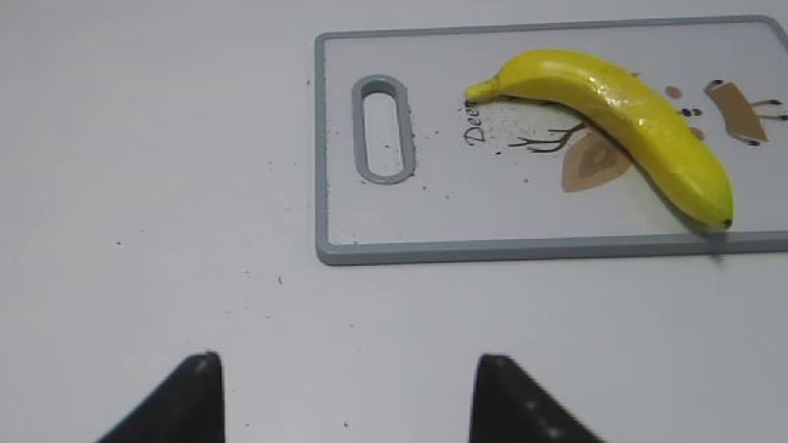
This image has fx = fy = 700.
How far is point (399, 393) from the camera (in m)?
0.363
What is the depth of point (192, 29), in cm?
57.2
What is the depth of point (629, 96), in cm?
44.8
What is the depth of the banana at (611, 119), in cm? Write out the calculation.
Physical size ≈ 16.1 cm
Edges: (506, 64), (730, 181)
Size in pixels = √((730 − 506)² + (181 − 64)²) = 253 px
Distance = focal length × physical size ÷ size in pixels = 700 × 16.1 ÷ 253 = 44.5 cm
